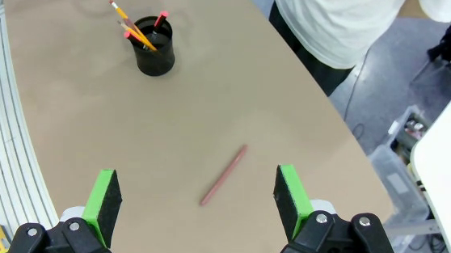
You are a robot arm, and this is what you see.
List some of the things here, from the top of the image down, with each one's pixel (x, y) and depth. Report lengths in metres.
1. red marker: [163, 15]; 0.535 m
2. red marker: [128, 35]; 0.533 m
3. black pencil cup: [160, 61]; 0.570 m
4. red pencil: [230, 167]; 0.526 m

